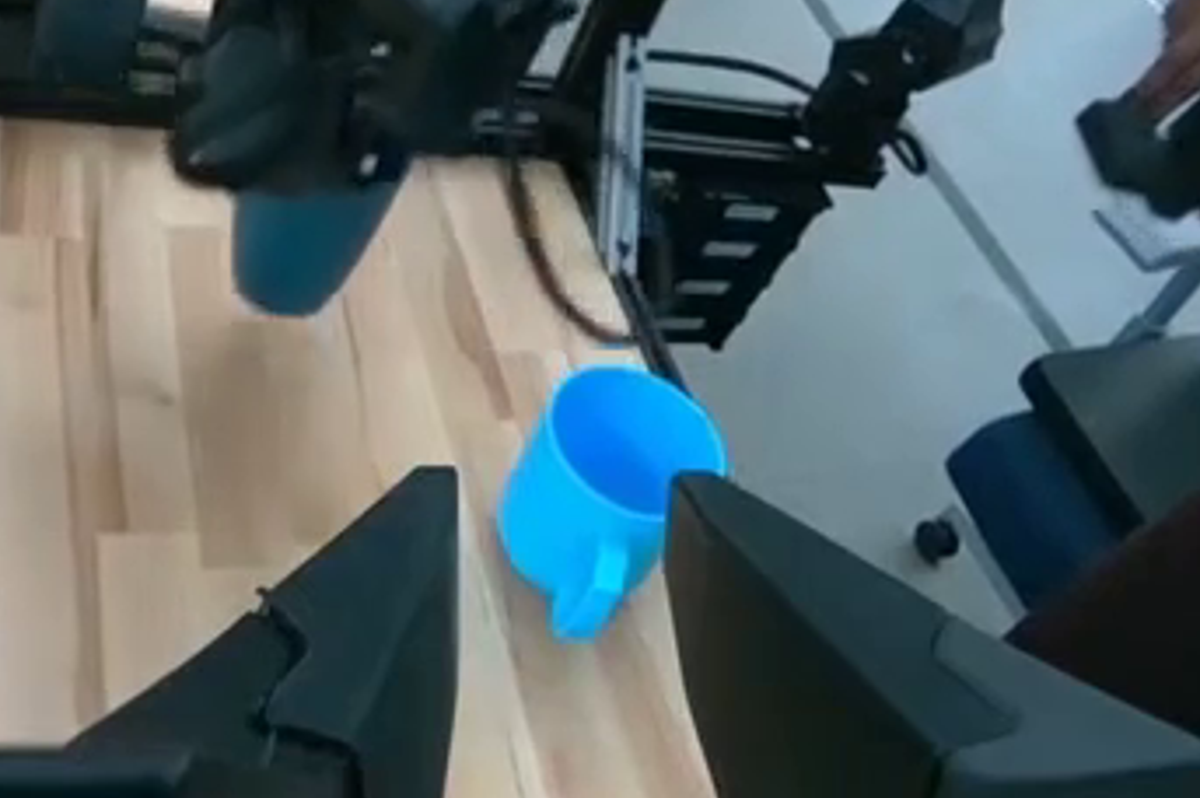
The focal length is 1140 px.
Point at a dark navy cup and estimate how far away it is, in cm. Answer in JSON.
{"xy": [309, 236], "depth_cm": 49.1}
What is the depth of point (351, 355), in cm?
62.2
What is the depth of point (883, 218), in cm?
256.4
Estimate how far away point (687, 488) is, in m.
0.101
